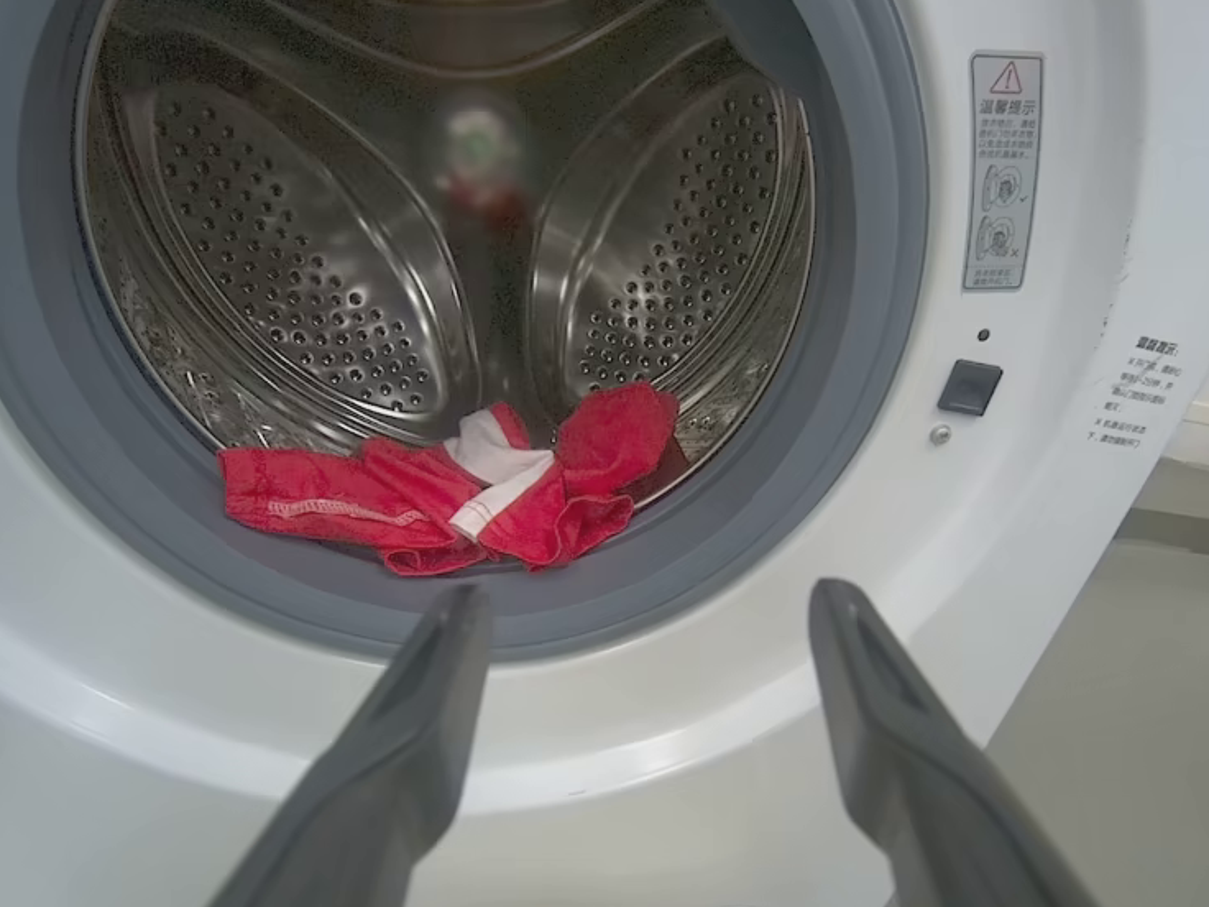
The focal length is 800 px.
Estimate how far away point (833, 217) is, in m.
0.308
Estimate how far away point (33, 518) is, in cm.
30.0
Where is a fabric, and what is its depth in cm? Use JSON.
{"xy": [475, 498], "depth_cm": 40.3}
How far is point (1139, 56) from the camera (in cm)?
26.3
